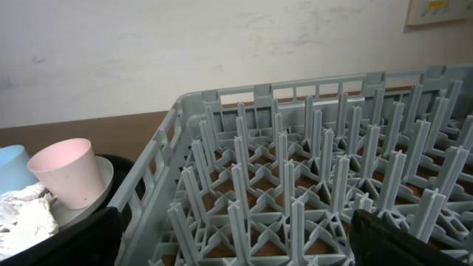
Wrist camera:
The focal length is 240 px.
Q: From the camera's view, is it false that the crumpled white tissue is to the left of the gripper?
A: no
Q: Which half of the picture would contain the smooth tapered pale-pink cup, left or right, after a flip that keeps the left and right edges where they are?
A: left
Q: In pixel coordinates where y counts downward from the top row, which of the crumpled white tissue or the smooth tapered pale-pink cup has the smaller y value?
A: the smooth tapered pale-pink cup
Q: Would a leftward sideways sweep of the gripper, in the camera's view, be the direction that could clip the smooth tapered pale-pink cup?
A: yes
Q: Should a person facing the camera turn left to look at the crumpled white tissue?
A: no
